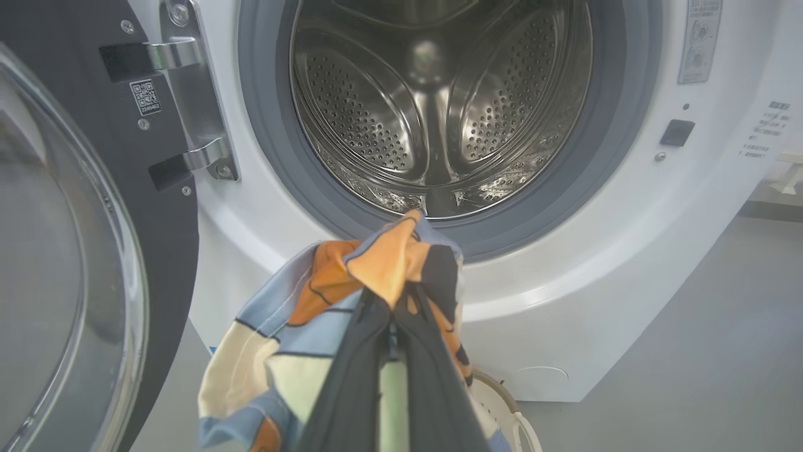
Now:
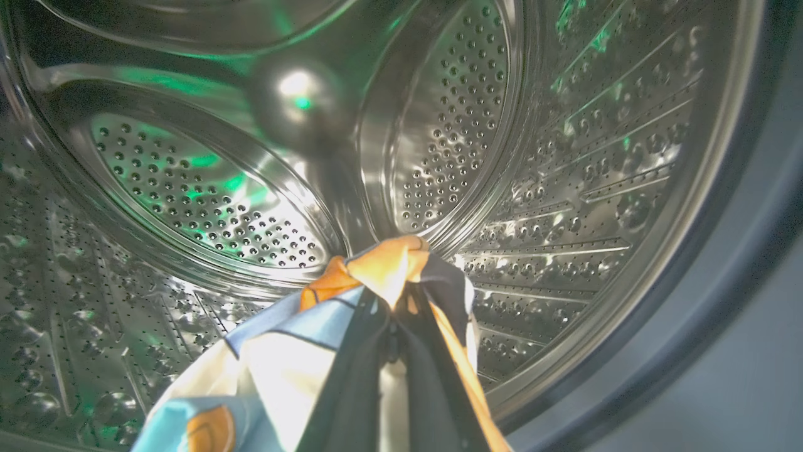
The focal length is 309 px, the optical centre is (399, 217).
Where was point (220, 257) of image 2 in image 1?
[351, 150]
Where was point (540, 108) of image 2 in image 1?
[567, 87]
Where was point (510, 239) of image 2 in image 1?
[532, 165]
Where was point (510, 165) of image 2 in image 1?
[544, 122]
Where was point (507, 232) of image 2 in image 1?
[531, 162]
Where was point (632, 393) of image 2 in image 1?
[549, 171]
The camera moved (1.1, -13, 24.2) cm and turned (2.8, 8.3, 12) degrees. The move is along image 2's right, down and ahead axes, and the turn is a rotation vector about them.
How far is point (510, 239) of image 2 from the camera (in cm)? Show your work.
Same point in image 1: (532, 165)
Lens distortion: small
Without the rotation = (532, 165) rotated by (-2.8, -8.3, -12) degrees = (470, 162)
Disparity in y = 162 − 239 = -77 px
Pixels from centre = 162 − 217 = -55 px
Depth = (focal length × move down − pixels from centre × move ahead) / disparity = (309 × (-13) − (-55) × 24.2) / (-77) = (-4017 − (-1331)) / (-77) = -2686 / (-77) = 34.9 cm
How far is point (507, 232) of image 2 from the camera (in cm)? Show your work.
Same point in image 1: (531, 162)
Lens distortion: small
Without the rotation = (531, 162) rotated by (-2.8, -8.3, -12) degrees = (468, 159)
Disparity in y = 159 − 232 = -73 px
Pixels from centre = 159 − 217 = -58 px
Depth = (focal length × move down − pixels from centre × move ahead) / disparity = (309 × (-13) − (-58) × 24.2) / (-73) = (-4017 − (-1403.6)) / (-73) = -2613.4 / (-73) = 35.8 cm
